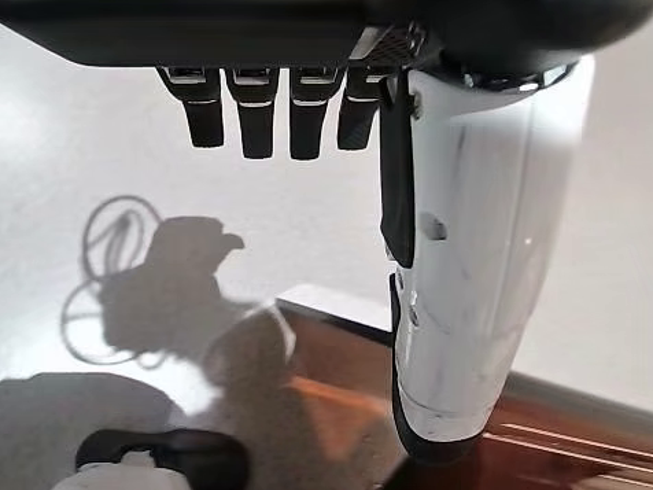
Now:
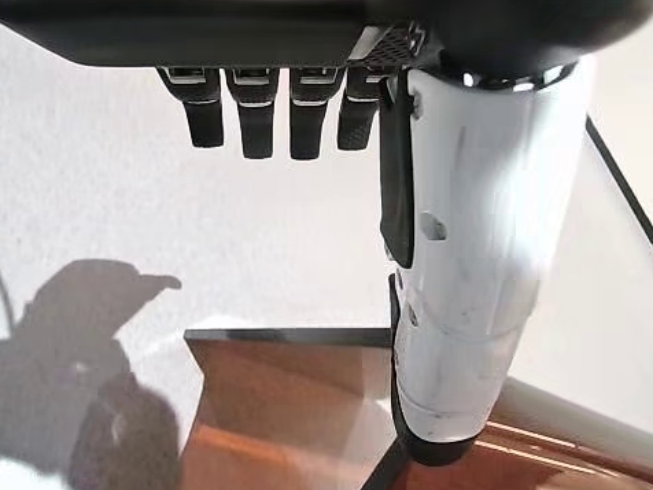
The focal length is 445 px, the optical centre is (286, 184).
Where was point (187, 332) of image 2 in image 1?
[277, 301]
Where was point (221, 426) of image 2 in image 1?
[311, 377]
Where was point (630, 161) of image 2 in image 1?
out of view
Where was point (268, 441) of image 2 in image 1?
[352, 390]
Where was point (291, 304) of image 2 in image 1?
[373, 271]
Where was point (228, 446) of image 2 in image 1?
[318, 393]
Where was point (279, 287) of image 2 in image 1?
[360, 256]
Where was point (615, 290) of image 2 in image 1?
out of view
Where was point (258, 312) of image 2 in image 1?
[341, 279]
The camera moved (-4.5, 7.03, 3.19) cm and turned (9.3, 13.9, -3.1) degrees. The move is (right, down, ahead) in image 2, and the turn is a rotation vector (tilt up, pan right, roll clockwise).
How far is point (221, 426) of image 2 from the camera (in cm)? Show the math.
Match in image 1: (311, 377)
Lens distortion: small
Corrected for the turn = (311, 377) rotated by (-9.3, -13.9, 3.1) degrees = (185, 474)
Parallax in y = 474 - 426 = 48 px
Pixels from centre = 474 - 184 = 290 px
Depth = (focal length * move down - pixels from centre * move ahead) / parallax = (445 * 7.03 - 290 * 3.19) / 48 = (3128.35 - 925.1) / 48 = 2203.25 / 48 = 45.9 cm
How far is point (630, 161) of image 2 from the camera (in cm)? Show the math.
Match in image 1: out of view, so can't triangulate
Depth by eye ≈ 125.6 cm
